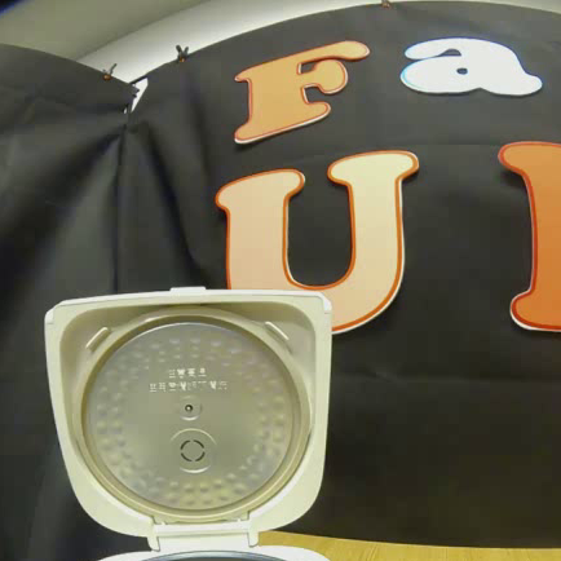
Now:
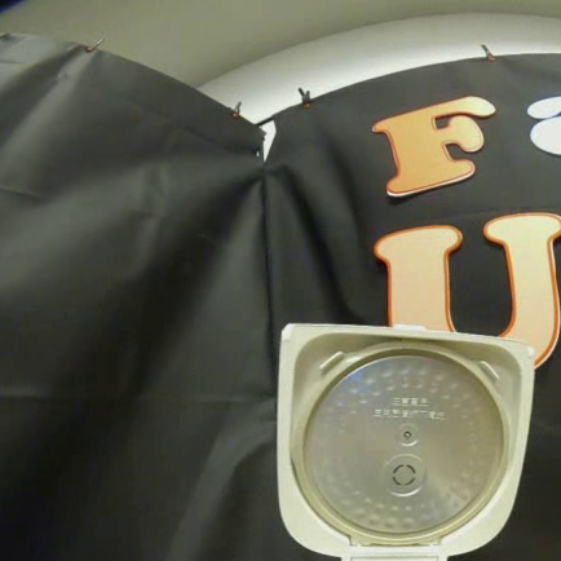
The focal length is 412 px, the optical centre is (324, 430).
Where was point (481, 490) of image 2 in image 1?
[284, 460]
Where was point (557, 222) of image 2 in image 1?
[410, 160]
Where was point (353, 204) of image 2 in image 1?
[205, 155]
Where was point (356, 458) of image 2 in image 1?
[139, 435]
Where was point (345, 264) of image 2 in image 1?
[192, 215]
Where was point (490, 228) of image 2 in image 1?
[335, 168]
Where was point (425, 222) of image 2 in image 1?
[270, 168]
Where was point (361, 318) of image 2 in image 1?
[201, 271]
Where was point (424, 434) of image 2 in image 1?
[207, 407]
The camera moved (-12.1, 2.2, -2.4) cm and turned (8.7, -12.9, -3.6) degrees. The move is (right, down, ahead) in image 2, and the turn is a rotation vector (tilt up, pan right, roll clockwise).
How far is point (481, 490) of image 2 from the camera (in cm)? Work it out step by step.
In image 1: (284, 460)
Lens distortion: too large to triangulate
Estimated depth ≈ 40.6 cm
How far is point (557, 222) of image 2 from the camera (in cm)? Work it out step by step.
In image 1: (410, 160)
Lens distortion: too large to triangulate
Estimated depth ≈ 52.0 cm
